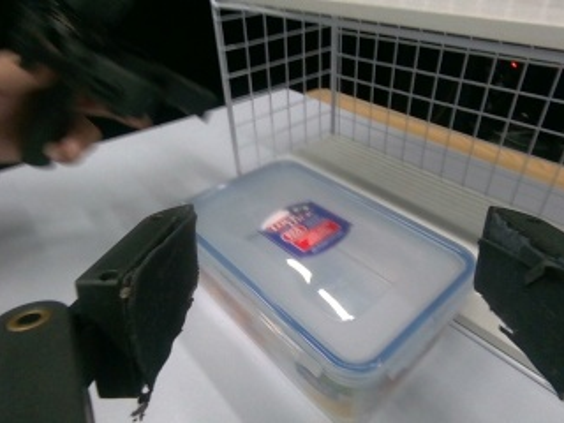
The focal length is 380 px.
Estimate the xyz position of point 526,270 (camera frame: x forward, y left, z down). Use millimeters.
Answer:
(79, -52, 13)

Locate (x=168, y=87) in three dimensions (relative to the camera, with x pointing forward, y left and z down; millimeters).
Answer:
(312, 91, -100)

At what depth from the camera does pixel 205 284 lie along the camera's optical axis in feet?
1.033

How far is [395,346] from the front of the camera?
0.184m

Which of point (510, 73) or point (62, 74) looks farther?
point (510, 73)

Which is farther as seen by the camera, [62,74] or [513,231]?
[62,74]

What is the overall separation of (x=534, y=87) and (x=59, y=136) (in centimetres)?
46.9

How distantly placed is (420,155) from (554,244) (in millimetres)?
404

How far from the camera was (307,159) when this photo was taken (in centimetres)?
45.8

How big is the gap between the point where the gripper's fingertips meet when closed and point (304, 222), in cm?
15.4

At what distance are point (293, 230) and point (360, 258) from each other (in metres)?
0.050

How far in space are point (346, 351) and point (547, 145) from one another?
1.275 feet

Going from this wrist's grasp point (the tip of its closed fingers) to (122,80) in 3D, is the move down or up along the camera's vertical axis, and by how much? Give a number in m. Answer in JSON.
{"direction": "up", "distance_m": 0.080}

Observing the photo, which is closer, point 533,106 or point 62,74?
point 62,74

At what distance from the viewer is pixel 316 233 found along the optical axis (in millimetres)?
256

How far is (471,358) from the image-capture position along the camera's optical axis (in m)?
0.249

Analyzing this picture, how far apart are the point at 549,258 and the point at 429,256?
0.170m

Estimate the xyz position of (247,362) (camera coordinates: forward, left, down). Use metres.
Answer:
(0.258, 0.023, 0.101)

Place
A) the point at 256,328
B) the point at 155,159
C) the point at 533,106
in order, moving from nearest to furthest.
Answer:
the point at 256,328
the point at 533,106
the point at 155,159

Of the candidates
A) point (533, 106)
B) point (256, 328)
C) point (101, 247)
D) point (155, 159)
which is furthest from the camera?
point (155, 159)

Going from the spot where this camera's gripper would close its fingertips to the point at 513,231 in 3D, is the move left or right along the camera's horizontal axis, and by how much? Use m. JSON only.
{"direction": "right", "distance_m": 0.038}

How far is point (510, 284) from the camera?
8.5 cm

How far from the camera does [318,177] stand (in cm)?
31.7

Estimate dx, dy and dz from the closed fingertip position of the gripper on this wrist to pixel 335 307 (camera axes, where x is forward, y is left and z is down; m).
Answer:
(0.096, -0.016, 0.046)

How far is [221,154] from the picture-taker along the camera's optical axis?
1.675 feet

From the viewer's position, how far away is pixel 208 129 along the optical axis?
57.7 centimetres

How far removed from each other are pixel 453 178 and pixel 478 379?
0.234 m
